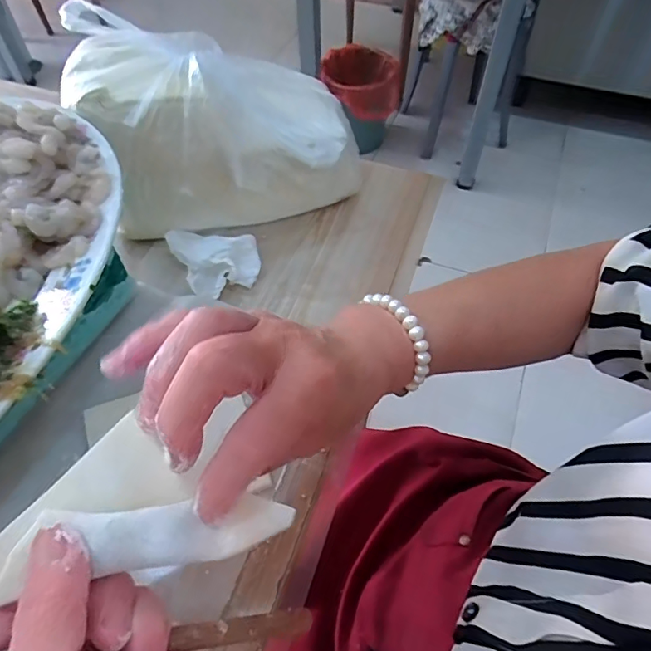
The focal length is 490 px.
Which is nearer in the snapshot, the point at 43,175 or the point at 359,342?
the point at 359,342

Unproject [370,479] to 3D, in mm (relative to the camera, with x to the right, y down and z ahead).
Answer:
(48, 164, 518)

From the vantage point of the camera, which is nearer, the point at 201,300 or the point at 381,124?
the point at 201,300

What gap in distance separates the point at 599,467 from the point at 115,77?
1.264 ft

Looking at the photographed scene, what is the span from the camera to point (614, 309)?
0.959ft

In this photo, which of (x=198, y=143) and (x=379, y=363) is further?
(x=198, y=143)

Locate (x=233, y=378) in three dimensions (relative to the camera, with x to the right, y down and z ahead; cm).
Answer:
(-3.3, 1.9, 17.6)

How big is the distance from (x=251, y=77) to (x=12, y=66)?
1995 millimetres

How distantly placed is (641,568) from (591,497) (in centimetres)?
5.1

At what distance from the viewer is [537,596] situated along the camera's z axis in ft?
0.867

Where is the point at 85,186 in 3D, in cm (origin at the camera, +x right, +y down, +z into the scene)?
(-14.4, -8.4, 29.2)

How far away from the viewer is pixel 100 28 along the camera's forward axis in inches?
13.91

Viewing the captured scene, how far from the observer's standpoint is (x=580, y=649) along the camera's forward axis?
224mm

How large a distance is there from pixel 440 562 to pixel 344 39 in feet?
6.832

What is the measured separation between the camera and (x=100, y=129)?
0.325 m

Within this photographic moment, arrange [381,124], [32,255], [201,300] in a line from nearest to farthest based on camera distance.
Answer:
1. [32,255]
2. [201,300]
3. [381,124]

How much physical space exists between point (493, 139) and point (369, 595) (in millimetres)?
1728

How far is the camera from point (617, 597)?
0.225 m

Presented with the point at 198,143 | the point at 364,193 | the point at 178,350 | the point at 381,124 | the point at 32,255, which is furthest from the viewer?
the point at 381,124

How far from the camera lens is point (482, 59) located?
152.8 centimetres

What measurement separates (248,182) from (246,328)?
0.177 m

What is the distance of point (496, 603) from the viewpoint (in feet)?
0.923

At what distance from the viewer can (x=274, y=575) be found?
0.893 feet
